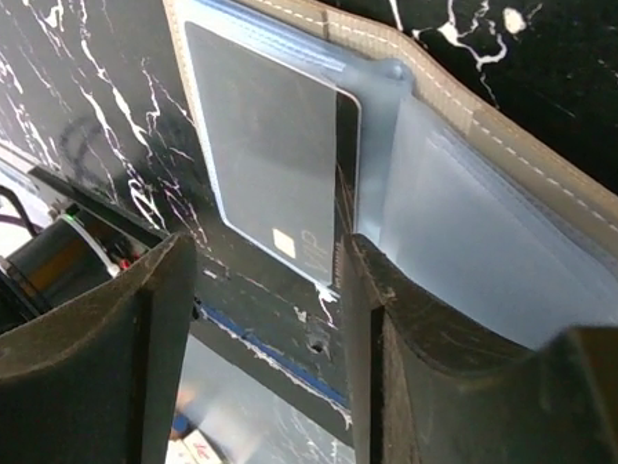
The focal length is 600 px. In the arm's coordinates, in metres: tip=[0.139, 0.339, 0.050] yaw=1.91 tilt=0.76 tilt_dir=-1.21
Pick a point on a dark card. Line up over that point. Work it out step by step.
Dark card: at (275, 141)
Where the gripper would land: (321, 194)
Error right in the picture ≈ -0.016 m
Error up in the picture ≈ 0.010 m
Picture right, in the arm's axes = (cos(yaw), sin(yaw)) = (cos(1.91), sin(1.91)) = (-0.333, 0.943)
Picture up, in the arm's axes = (-sin(yaw), cos(yaw)) = (-0.943, -0.333)
Move = error right × picture right + error up × picture up = -0.016 × (-0.333, 0.943) + 0.010 × (-0.943, -0.333) = (-0.004, -0.018) m
New position = tip + move = (0.139, 0.339) + (-0.004, -0.018) = (0.135, 0.321) m
Length of the move = √((-0.004)² + (-0.018)²) = 0.018 m
Already lined up (within 0.02 m)? 0.018 < 0.02, so yes
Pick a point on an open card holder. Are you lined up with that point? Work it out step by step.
Open card holder: at (523, 211)
Where the gripper would land: (321, 194)
Error right in the picture ≈ 0.049 m
Error up in the picture ≈ 0.045 m (as if seen from straight overhead; perspective puts the point's pixel below the landing spot)
Picture right, in the arm's axes = (cos(yaw), sin(yaw)) = (cos(1.91), sin(1.91)) = (-0.333, 0.943)
Picture up, in the arm's axes = (-sin(yaw), cos(yaw)) = (-0.943, -0.333)
Move = error right × picture right + error up × picture up = 0.049 × (-0.333, 0.943) + 0.045 × (-0.943, -0.333) = (-0.059, 0.031) m
New position = tip + move = (0.139, 0.339) + (-0.059, 0.031) = (0.080, 0.370) m
Length of the move = √((-0.059)² + 0.031²) = 0.067 m
Lined up (within 0.02 m)? 0.067 ≥ 0.02, so no
